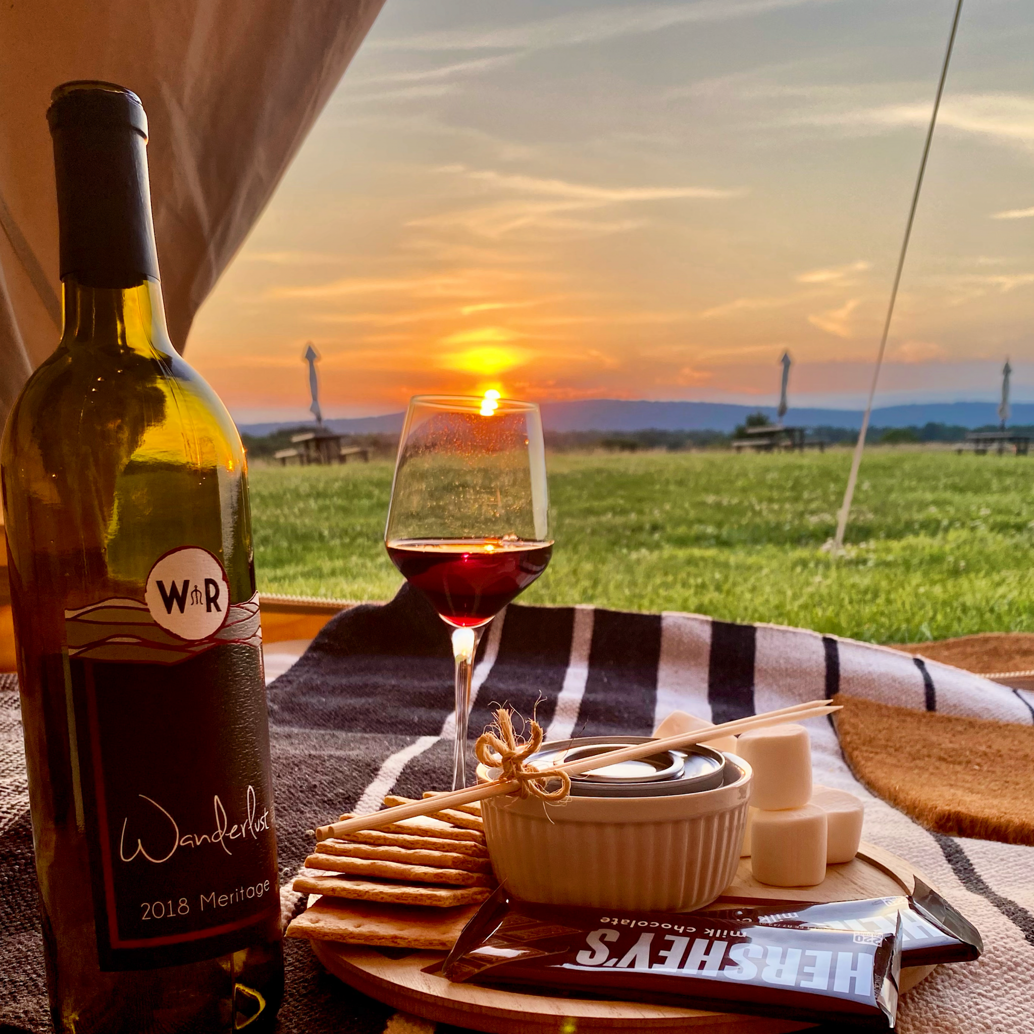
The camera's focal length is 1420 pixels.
What is the longest measurement of the wooden skewer at (580,766)? 191 millimetres
What is the longest dimension of the twine bow at (516,756)? 37 millimetres
Longest visible extent of the glass of red wine at (468,519)? 174 millimetres
Which is further into the scene, the twine bow at (516,756) or the glass of red wine at (468,519)? the glass of red wine
how far away is the white ceramic ramekin at (620,847) from the camera in this shot 487 millimetres
